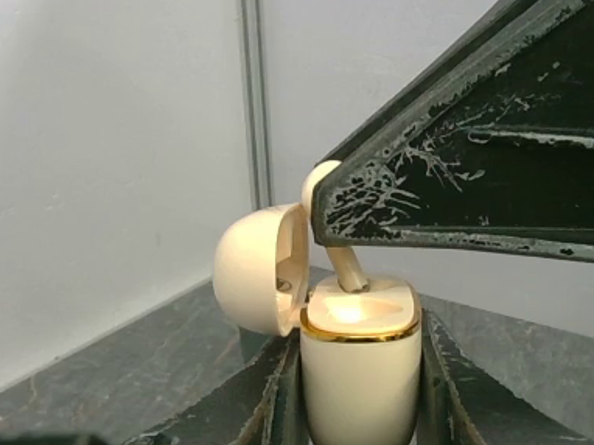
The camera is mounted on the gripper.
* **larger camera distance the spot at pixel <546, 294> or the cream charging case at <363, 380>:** The spot at pixel <546, 294>
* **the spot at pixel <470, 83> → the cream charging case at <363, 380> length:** 6.0 cm
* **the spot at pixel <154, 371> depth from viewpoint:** 73.2 cm
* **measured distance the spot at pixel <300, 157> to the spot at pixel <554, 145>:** 88.2 cm
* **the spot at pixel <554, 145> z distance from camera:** 11.6 cm
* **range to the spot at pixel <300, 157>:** 99.3 cm
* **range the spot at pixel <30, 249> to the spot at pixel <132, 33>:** 29.7 cm
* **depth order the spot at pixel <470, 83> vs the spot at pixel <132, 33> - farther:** The spot at pixel <132, 33>
